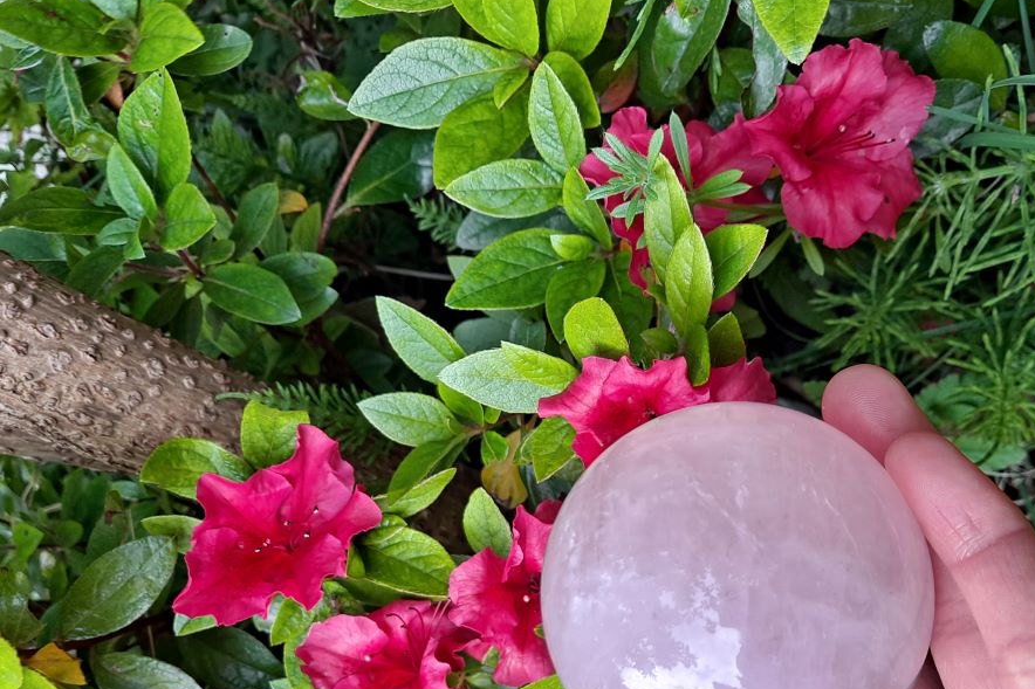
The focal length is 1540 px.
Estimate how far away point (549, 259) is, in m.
0.335
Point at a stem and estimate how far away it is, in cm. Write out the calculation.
Location: (345, 181)
Edges: (317, 248), (374, 121)
Size in pixels = sqrt((374 - 317)^2 + (248 - 121)^2) = 139 px
Actual size: about 3.6 cm
Depth = focal length * actual size / size in pixels = 1540 * 3.6 / 139 = 39.9 cm
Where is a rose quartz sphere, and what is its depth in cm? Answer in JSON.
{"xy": [738, 597], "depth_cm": 27.7}
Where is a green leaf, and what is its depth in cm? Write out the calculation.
Location: (430, 81)
Edges: (350, 107), (518, 56)
Size in pixels = sqrt((518 - 350)^2 + (107 - 56)^2) = 176 px
Actual size: about 3.8 cm
Depth = focal length * actual size / size in pixels = 1540 * 3.8 / 176 = 33.2 cm
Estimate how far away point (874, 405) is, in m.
0.345
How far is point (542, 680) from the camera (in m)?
0.338
